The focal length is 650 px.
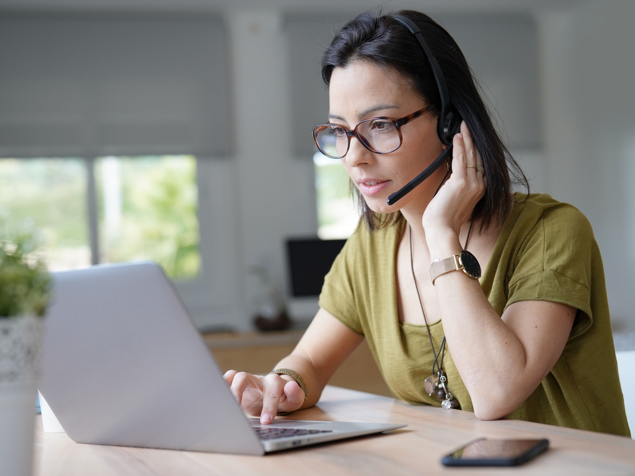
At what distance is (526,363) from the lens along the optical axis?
0.92 m

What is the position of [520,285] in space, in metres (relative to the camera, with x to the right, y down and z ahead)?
(0.32, 0.08, 1.04)

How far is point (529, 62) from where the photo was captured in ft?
14.8

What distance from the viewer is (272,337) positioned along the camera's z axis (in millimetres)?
3305

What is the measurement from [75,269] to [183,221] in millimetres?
3525

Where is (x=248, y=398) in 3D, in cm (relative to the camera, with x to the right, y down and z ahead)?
(-11, 25, 102)

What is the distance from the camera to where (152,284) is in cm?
61

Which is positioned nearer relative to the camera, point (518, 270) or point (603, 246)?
point (518, 270)

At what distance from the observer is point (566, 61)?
4494 mm

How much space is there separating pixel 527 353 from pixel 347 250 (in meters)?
0.58

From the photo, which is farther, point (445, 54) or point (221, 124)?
point (221, 124)

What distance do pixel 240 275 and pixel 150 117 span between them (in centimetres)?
113

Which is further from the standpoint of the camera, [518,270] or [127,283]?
[518,270]

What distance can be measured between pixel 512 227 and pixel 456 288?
0.24m

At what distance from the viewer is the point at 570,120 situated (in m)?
4.48

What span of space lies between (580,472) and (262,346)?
2768 mm

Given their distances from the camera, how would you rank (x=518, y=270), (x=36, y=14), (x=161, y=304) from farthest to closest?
1. (x=36, y=14)
2. (x=518, y=270)
3. (x=161, y=304)

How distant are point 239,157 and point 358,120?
301 cm

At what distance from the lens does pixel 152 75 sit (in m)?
3.96

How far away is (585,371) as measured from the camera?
1088mm

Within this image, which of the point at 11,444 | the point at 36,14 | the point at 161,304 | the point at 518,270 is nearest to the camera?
the point at 11,444

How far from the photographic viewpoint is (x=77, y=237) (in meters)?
3.97

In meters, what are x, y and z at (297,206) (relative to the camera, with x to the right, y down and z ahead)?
(-0.13, -0.20, 4.19)
